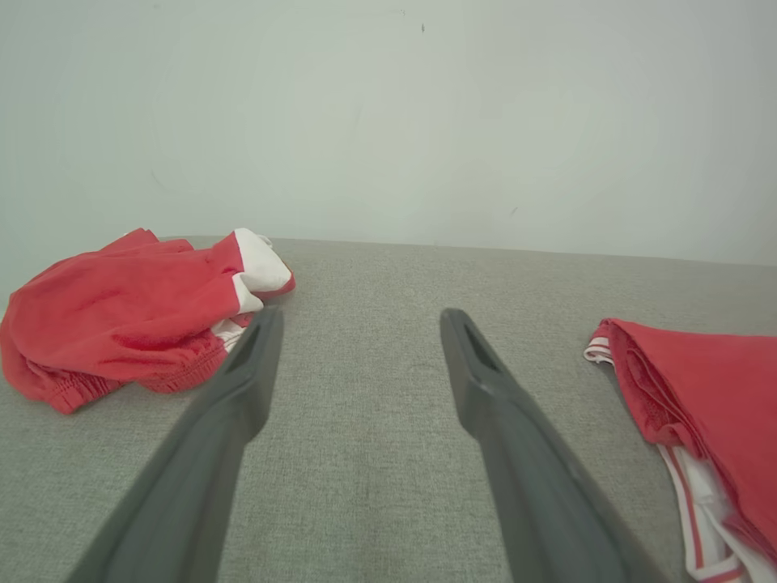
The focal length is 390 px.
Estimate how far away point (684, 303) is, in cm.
37.0
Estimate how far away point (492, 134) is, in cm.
58.8
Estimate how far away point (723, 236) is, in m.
0.652
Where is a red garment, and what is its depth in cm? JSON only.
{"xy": [107, 341], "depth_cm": 22.1}
